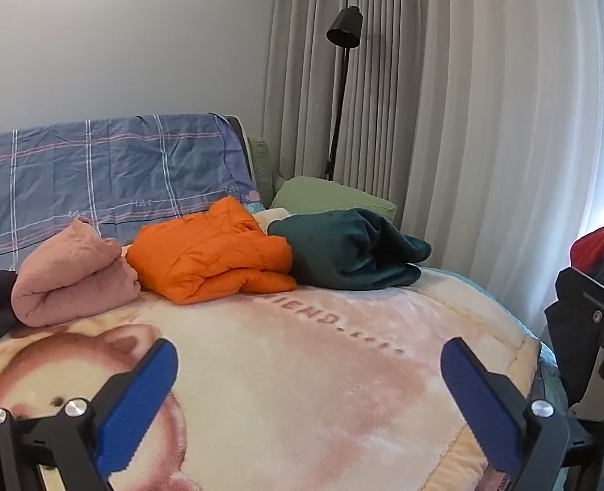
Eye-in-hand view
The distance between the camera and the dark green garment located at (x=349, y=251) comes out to 527 mm.
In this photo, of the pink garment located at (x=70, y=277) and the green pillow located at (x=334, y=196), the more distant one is the green pillow.
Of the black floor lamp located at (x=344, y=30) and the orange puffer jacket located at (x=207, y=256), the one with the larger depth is the black floor lamp.
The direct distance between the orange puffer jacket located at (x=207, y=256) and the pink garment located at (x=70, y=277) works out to 233 mm.
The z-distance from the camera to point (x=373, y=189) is 1197 mm.
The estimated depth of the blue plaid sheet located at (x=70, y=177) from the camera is 905 mm.
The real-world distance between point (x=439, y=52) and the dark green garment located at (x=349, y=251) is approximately 832 mm.
